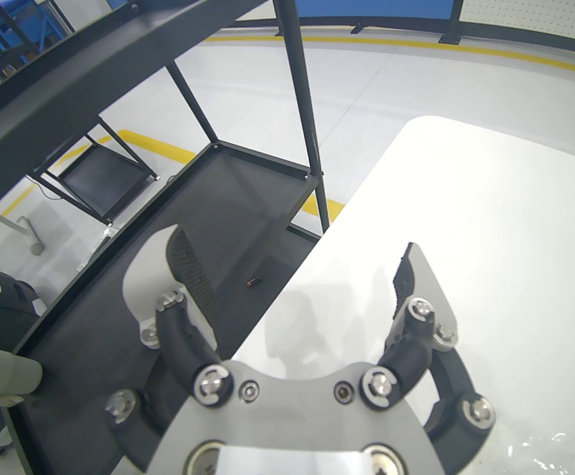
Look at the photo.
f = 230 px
Q: Please determine how far apart the point at (368, 7) and the point at (273, 105) are.
[A] 0.30 m [B] 0.58 m [C] 2.21 m [D] 1.13 m
A: D
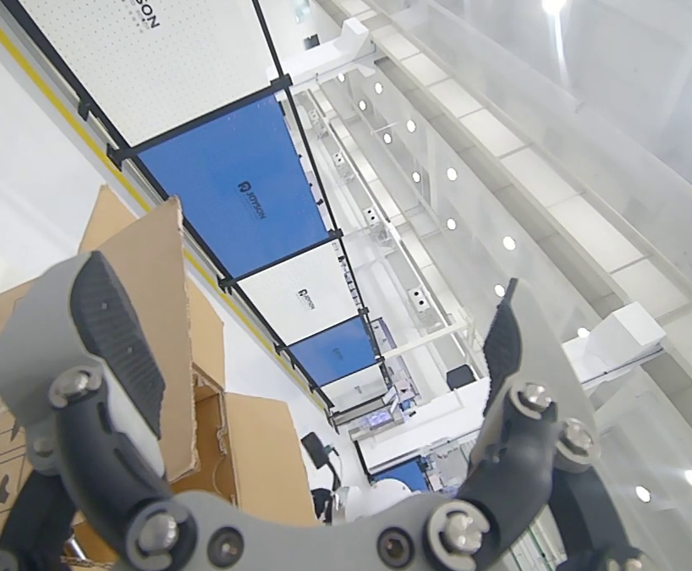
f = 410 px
Q: Please determine how far apart the point at (568, 166) and the point at (269, 259) are.
[A] 8.27 m [B] 5.33 m
A: A
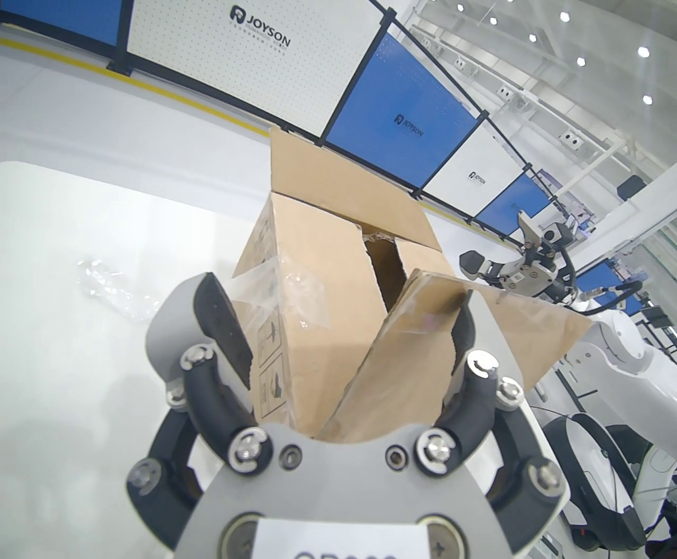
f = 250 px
Q: Please determine how far apart the point at (412, 242) and the point at (368, 117) are.
[A] 2.40 m [B] 4.89 m
A: A
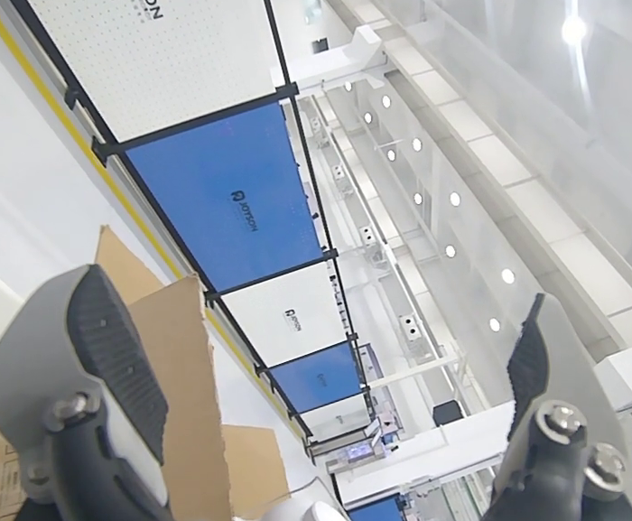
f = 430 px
Q: Please determine how far apart the point at (518, 52) and the point at (198, 83) are.
[A] 9.02 m [B] 5.74 m
A: A
